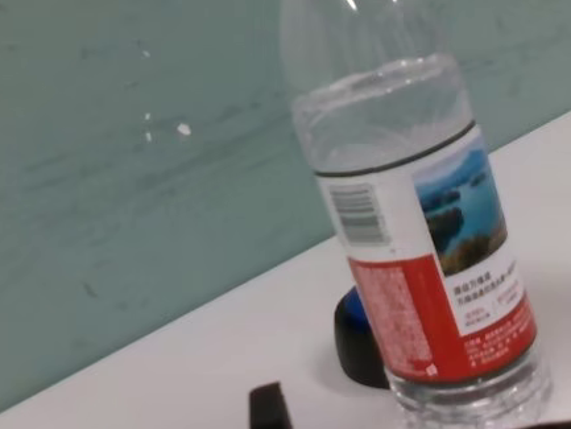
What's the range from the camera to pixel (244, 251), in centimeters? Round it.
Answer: Roughly 59 centimeters.
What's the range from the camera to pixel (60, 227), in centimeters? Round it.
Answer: Roughly 53 centimeters.
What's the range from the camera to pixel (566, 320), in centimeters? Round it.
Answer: Roughly 40 centimeters.
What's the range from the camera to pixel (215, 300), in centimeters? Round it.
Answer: Roughly 58 centimeters.
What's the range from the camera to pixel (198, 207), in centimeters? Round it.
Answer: Roughly 57 centimeters.
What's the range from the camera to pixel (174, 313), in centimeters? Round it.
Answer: Roughly 57 centimeters.
